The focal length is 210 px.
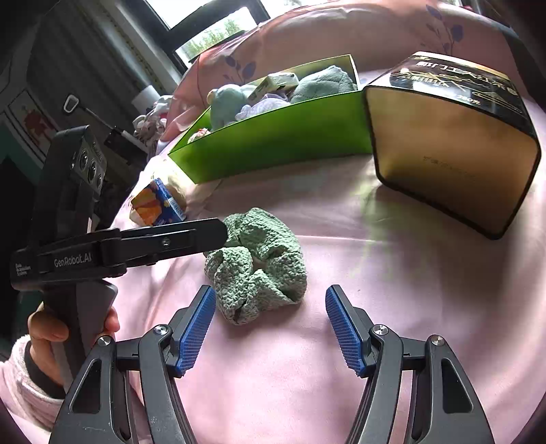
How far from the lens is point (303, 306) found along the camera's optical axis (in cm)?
13.5

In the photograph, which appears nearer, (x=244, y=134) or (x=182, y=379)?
(x=182, y=379)

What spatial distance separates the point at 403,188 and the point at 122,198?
2.52 meters

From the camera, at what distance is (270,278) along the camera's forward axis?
0.447ft

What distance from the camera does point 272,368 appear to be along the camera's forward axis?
0.385ft

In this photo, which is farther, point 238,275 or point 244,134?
point 244,134

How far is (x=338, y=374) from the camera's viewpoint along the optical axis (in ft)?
0.32

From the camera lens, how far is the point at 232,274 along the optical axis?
140 millimetres

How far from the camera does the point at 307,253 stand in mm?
158

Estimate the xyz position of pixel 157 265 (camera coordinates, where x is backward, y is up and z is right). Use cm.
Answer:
(-23.2, -3.9, -14.2)

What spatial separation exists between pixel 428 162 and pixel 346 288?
10.4cm

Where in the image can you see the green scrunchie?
(258, 270)

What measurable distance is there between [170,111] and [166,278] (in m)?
0.64

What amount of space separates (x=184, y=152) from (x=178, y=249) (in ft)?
0.67

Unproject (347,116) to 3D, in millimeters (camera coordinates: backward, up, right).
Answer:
(-162, 107, 69)

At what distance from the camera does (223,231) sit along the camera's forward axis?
0.12 m

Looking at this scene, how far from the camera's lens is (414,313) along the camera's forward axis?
9.8cm

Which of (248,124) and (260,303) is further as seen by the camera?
(248,124)
